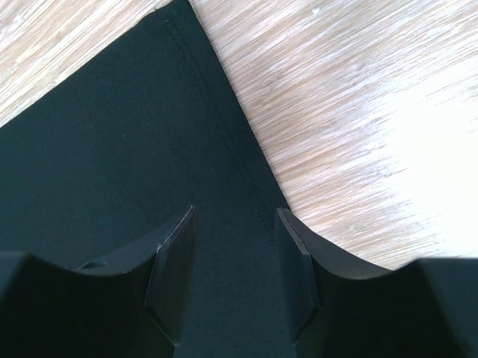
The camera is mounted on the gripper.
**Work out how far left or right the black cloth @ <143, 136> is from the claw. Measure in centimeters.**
left: 6.6 centimeters

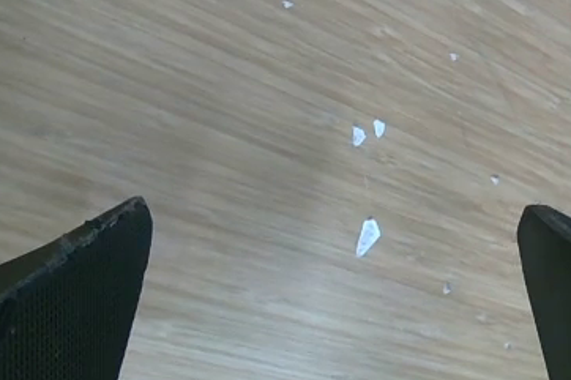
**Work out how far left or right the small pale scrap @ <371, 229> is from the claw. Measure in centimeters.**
right: 1.1 centimeters

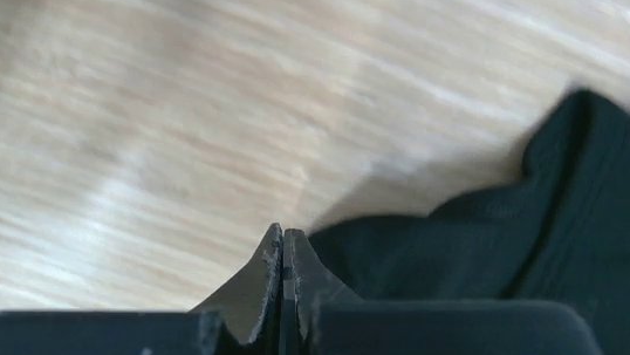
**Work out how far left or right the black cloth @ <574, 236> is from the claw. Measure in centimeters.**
right: 11.4 centimeters

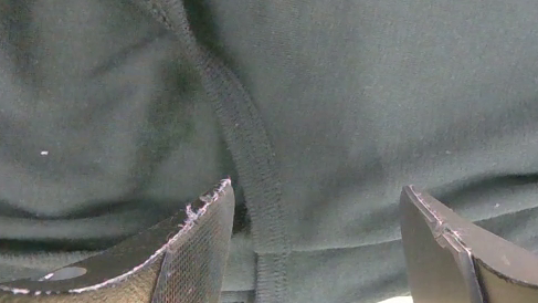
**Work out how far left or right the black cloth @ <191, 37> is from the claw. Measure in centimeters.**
left: 4.5 centimeters

